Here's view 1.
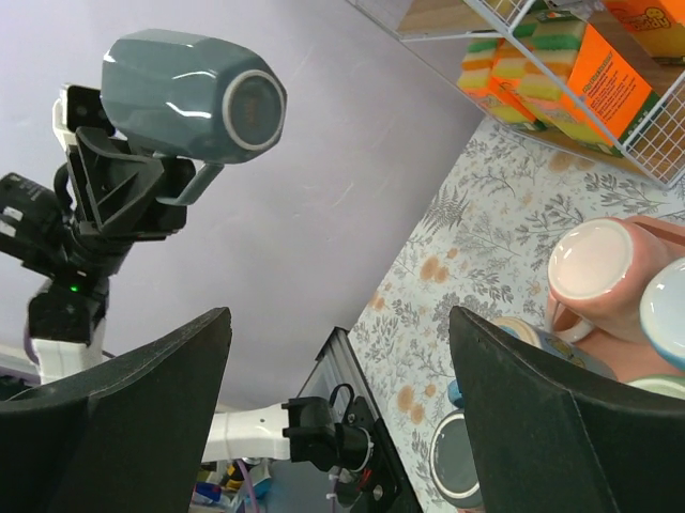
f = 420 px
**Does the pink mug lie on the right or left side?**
Right

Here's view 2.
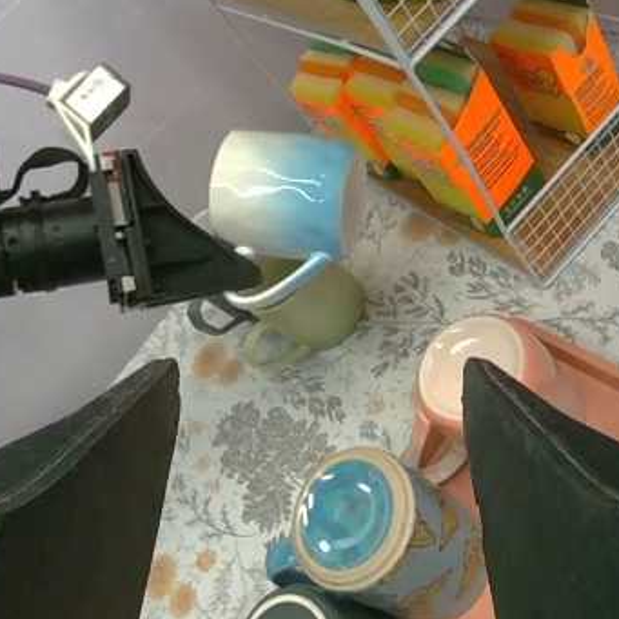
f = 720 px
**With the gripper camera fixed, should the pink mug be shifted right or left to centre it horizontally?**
Left

